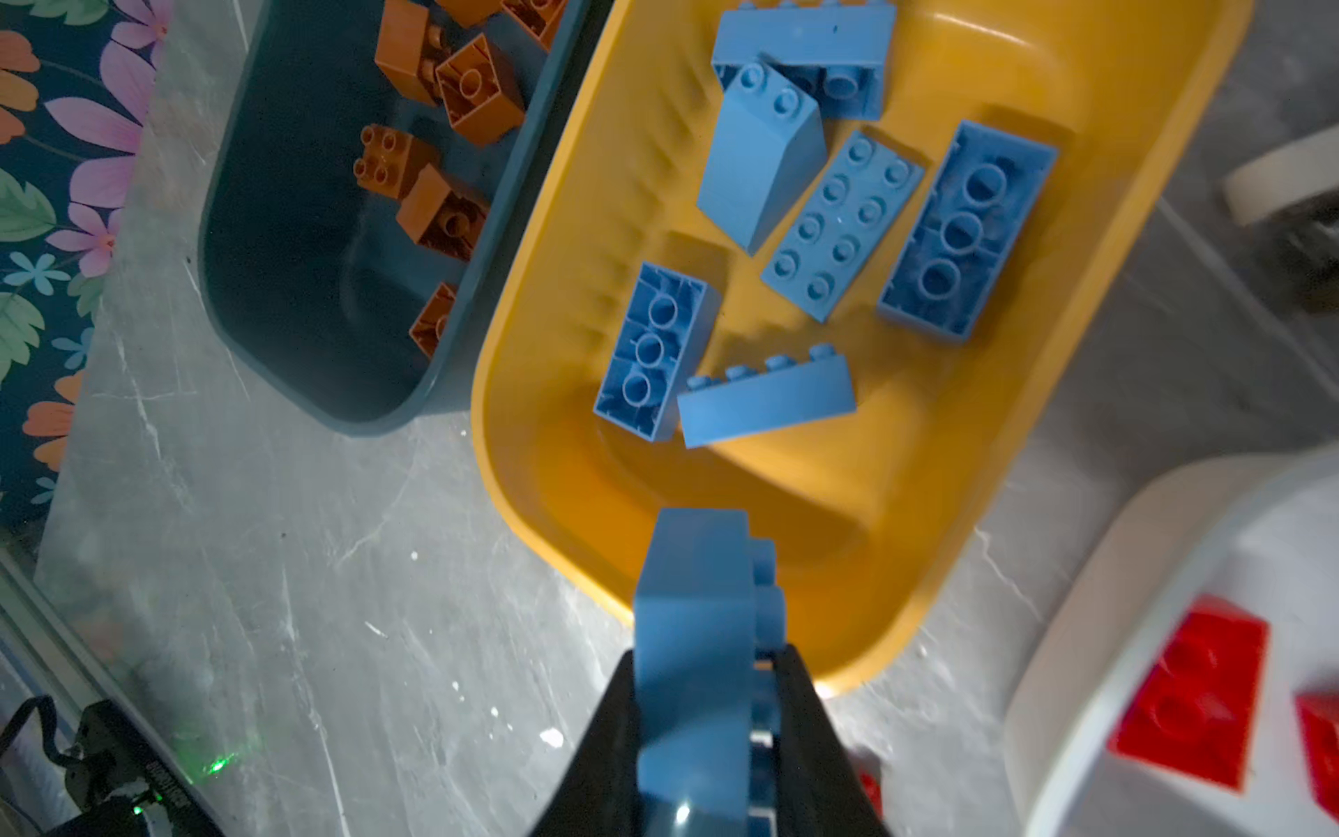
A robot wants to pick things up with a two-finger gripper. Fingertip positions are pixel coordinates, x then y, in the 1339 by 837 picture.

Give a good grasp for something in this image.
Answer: [[759, 340], [783, 458]]

